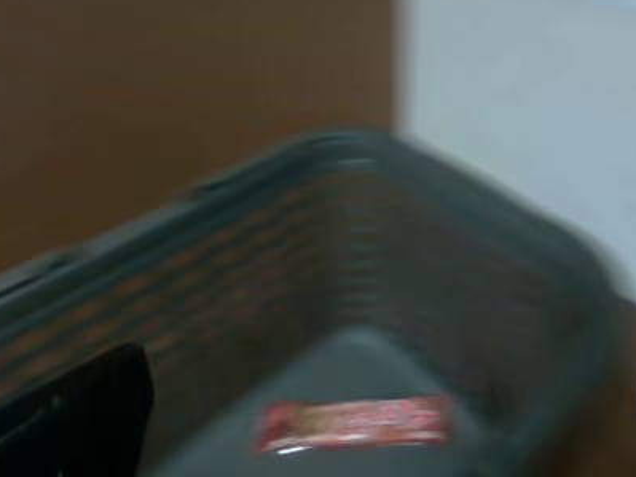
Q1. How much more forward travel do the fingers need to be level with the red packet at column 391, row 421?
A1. 0.275 metres

